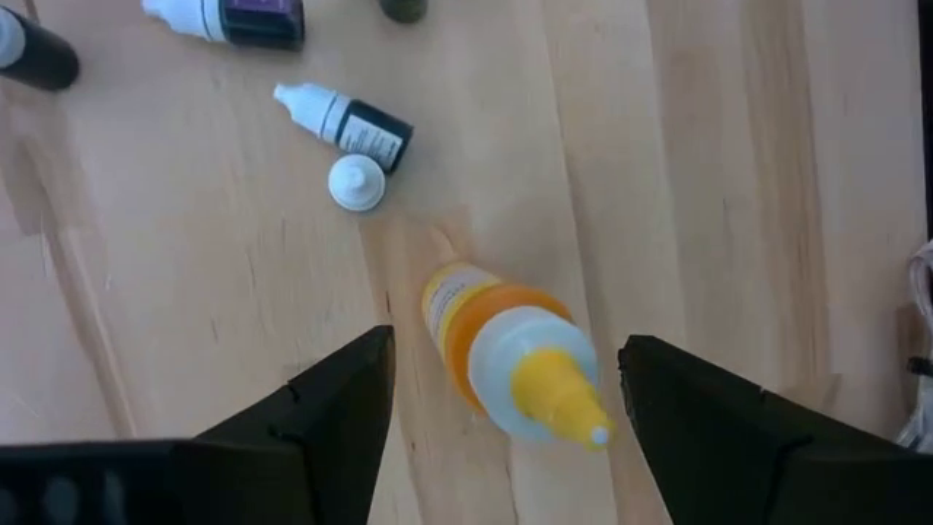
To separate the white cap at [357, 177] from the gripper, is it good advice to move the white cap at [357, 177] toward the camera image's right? No
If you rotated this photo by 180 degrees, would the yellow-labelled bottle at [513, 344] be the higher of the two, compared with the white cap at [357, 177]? Yes
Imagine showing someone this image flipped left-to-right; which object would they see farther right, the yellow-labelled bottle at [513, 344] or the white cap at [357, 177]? The white cap
